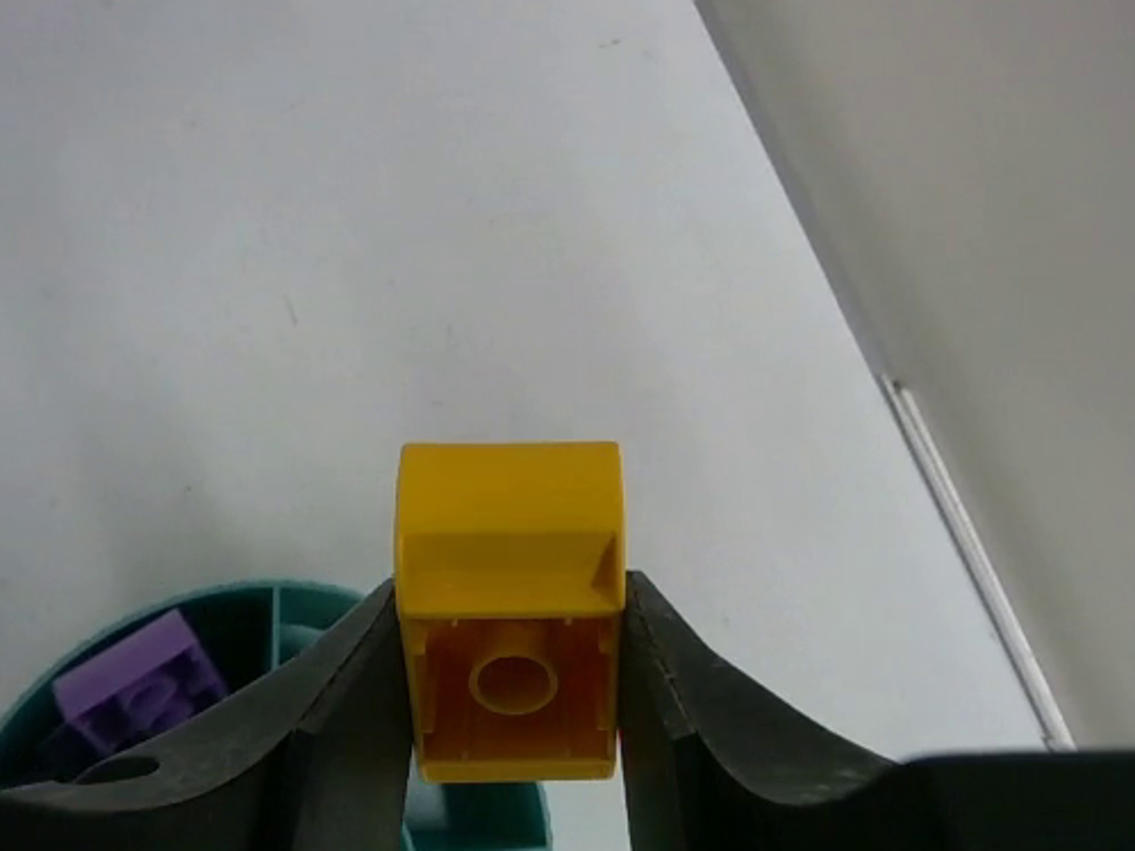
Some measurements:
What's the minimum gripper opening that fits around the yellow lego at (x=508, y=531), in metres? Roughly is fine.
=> about 0.03 metres
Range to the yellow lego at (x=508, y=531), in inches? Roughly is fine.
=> about 5 inches
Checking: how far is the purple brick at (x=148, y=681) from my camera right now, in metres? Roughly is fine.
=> about 0.21 metres
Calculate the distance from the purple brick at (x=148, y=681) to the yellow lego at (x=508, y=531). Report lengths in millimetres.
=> about 130 millimetres
